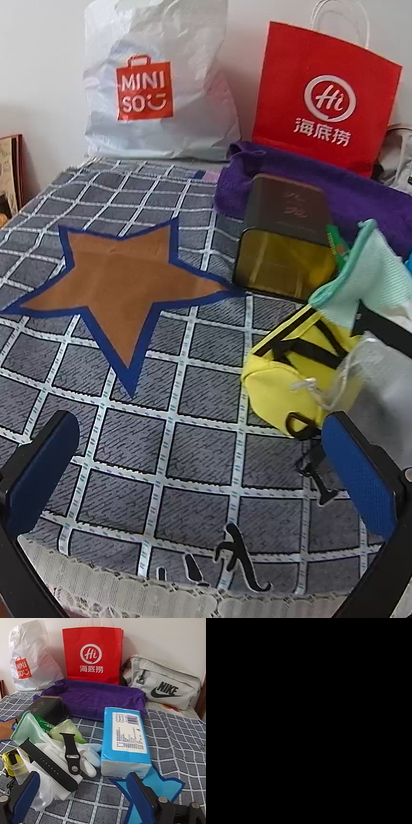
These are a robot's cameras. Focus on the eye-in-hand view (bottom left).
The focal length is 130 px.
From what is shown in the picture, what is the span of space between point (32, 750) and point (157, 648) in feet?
2.10

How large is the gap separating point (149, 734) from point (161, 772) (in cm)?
11.8

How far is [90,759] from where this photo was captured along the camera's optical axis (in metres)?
0.22

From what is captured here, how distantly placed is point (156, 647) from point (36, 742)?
625mm

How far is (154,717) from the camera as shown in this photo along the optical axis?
404 mm

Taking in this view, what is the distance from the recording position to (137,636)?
0.48 metres

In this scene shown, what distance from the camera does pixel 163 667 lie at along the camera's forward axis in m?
0.44

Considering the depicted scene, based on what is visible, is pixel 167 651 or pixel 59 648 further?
pixel 59 648

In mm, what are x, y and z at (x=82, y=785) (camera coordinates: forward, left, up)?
(203, 33, -115)

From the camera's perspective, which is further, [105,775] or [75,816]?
[105,775]

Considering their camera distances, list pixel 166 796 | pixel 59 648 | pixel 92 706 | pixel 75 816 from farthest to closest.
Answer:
pixel 59 648 > pixel 92 706 > pixel 166 796 > pixel 75 816

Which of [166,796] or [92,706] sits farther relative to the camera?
[92,706]

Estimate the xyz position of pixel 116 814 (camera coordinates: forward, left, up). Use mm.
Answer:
(168, -29, -151)

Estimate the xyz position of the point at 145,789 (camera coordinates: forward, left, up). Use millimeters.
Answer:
(81, -33, -49)

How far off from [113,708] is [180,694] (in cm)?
34.8

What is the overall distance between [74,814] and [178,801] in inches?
7.85

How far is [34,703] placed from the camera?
12.20 inches

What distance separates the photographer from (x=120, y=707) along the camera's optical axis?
0.43 meters

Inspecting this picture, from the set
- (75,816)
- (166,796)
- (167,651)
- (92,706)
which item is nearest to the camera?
(75,816)

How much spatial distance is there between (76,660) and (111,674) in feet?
0.50

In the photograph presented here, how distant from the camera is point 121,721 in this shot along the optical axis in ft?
0.89

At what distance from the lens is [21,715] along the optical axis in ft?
0.87

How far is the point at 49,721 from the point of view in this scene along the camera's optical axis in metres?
0.29
